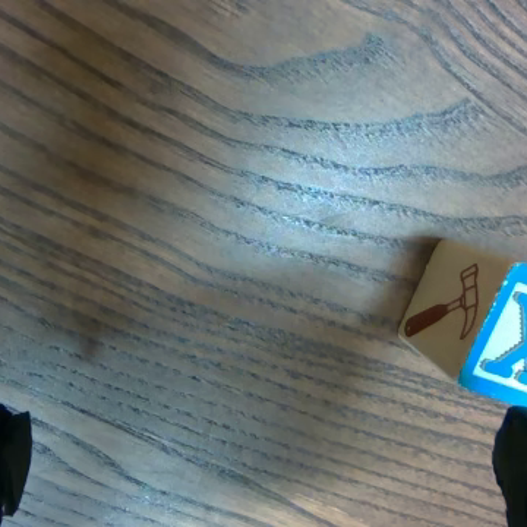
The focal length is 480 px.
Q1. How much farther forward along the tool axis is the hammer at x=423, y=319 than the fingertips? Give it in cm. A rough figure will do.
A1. 4 centimetres.

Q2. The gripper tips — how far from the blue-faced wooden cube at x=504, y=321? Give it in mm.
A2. 63 millimetres.

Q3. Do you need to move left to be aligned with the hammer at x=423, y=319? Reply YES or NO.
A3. NO.

